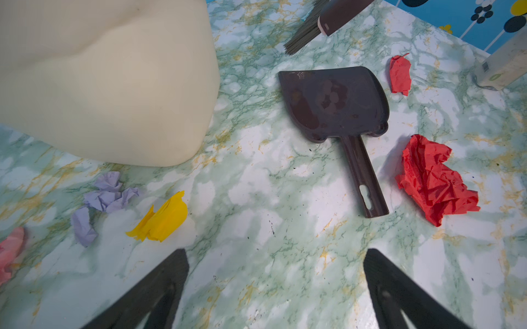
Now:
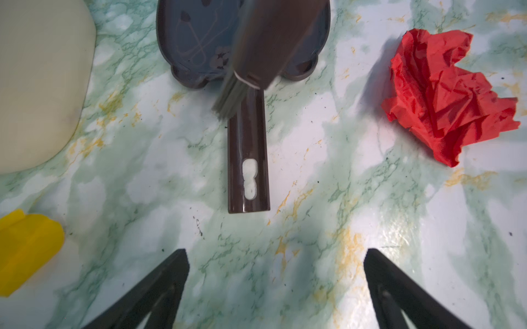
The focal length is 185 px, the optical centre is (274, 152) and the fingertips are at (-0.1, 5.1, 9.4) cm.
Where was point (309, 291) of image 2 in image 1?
[340, 286]
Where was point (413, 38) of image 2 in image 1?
[417, 140]
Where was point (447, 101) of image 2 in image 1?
[435, 184]
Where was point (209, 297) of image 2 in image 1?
[275, 275]
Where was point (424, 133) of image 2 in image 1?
[420, 201]
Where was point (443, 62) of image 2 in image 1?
[434, 161]
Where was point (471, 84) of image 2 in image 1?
[450, 177]
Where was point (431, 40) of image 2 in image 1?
[427, 146]
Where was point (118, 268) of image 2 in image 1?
[218, 243]
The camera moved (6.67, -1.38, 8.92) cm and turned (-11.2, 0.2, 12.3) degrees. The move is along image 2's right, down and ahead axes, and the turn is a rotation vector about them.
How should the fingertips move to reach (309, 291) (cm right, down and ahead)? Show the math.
In image 1: (340, 286)
Lens distortion: small
Without the rotation = (340, 286) rotated by (11.2, -0.2, -12.3) degrees = (353, 223)
Disparity in y = 223 - 291 = -68 px
Pixels from centre = 223 - 152 = 71 px
Depth = (focal length * move down - pixels from centre * move ahead) / disparity = (185 * (-1.38) - 71 * 8.92) / (-68) = (-255.3 - 633.32) / (-68) = -888.62 / (-68) = 13.1 cm
Right of the camera ≈ 2.5 cm
Down from the camera ≈ 9.3 cm
From the fingertips = (right, down, depth) - fingertips = (2.5, 9.3, 13.1) - (-0.1, 5.1, 9.4) = (2.6, 4.2, 3.7) cm
Would the fingertips close on that exact spot? no
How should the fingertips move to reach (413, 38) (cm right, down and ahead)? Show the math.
In image 1: (417, 140)
Lens distortion: small, but non-square pixels can throw off triangulation
Depth by eye ≈ 16.7 cm
Right of the camera ≈ 12.5 cm
Down from the camera ≈ -9.6 cm
From the fingertips = (right, down, depth) - fingertips = (12.5, -9.6, 16.7) - (-0.1, 5.1, 9.4) = (12.6, -14.7, 7.3) cm
Would the fingertips close on that exact spot? no
